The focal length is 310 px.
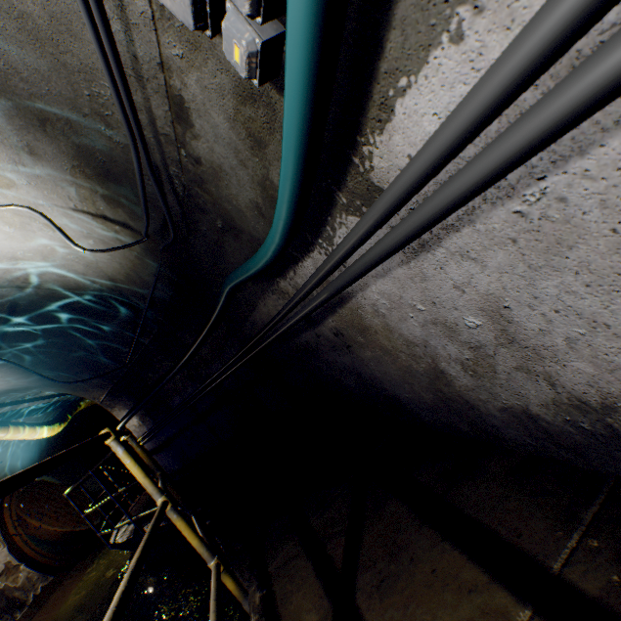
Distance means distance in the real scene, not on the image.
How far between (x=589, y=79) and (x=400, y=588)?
1585 millimetres

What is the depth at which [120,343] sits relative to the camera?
17.0 feet

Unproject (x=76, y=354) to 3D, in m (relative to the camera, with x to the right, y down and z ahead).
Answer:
(-4.07, 0.76, 5.46)

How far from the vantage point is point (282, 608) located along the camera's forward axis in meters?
1.53

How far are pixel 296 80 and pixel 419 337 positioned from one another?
3.47 ft

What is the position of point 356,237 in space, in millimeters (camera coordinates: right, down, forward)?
(156, -248, 1055)

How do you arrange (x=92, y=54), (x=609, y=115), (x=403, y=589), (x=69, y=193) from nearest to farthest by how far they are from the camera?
(x=609, y=115), (x=403, y=589), (x=92, y=54), (x=69, y=193)

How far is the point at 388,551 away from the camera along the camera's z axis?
4.55 feet

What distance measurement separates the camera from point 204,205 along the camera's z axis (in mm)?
2209

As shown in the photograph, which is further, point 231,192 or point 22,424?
point 22,424

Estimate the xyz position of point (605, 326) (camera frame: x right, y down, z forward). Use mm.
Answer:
(685, 36, 724)

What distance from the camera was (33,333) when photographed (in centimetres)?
490

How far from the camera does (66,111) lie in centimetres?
194

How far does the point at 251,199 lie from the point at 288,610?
205cm

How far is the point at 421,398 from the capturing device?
1753 millimetres

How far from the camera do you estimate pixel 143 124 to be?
70.3 inches

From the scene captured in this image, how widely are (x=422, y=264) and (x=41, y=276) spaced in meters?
4.70

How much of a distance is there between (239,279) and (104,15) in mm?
1441

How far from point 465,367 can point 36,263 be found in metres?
4.59

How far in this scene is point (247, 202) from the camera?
5.74 feet

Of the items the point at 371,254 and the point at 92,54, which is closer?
the point at 371,254

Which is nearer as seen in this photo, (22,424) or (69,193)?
(69,193)

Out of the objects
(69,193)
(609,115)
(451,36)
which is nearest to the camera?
(609,115)
